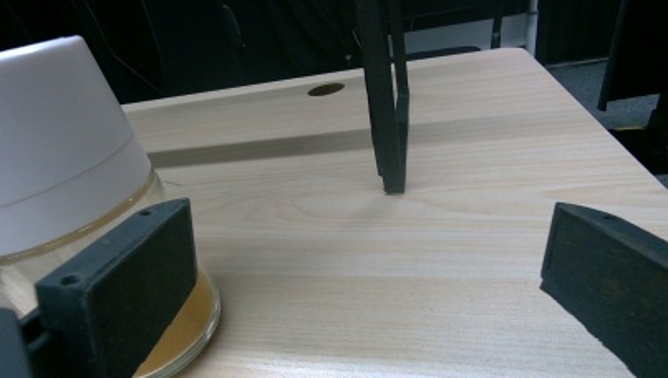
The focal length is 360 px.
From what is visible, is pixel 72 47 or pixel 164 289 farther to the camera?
pixel 72 47

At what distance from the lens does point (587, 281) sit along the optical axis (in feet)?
0.254

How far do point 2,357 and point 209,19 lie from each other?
6.529 ft

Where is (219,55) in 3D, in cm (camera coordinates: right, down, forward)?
(-58.5, -68.3, 183.6)

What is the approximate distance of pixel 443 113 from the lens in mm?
369

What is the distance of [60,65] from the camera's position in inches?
4.25

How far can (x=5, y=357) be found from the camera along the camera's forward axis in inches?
1.81

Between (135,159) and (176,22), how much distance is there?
1.870m

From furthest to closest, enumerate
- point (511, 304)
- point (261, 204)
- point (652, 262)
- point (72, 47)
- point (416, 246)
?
point (261, 204)
point (416, 246)
point (511, 304)
point (72, 47)
point (652, 262)

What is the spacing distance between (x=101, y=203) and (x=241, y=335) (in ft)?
0.311

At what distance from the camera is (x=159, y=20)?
1.662 metres

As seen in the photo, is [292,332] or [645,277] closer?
[645,277]

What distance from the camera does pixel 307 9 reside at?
90.18 inches

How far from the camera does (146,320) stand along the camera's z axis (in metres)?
0.070

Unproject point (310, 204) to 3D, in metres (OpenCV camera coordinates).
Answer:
(-0.017, 0.012, 0.271)

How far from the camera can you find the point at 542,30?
1.752 metres

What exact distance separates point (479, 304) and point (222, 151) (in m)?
0.317

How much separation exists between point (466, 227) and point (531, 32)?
1.716m

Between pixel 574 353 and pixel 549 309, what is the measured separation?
0.022 metres

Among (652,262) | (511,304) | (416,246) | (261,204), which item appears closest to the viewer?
(652,262)

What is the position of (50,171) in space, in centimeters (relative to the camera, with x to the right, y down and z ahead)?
(-8.8, -0.5, 11.1)

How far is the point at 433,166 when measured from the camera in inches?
11.15

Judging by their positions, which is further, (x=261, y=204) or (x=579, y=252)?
(x=261, y=204)
